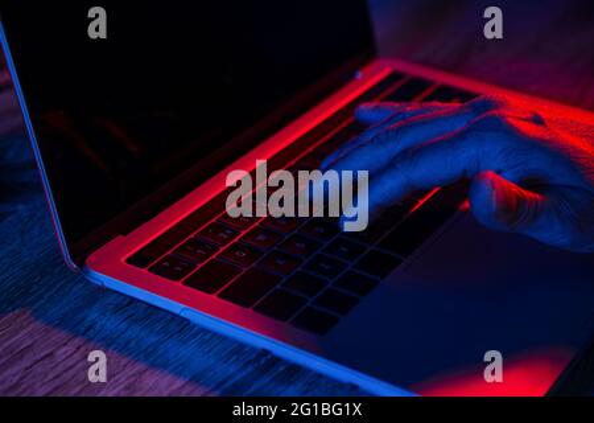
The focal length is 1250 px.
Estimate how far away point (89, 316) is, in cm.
72.9
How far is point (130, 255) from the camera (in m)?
0.750
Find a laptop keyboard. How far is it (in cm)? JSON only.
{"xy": [302, 247], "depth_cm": 75.0}
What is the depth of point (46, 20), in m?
0.721
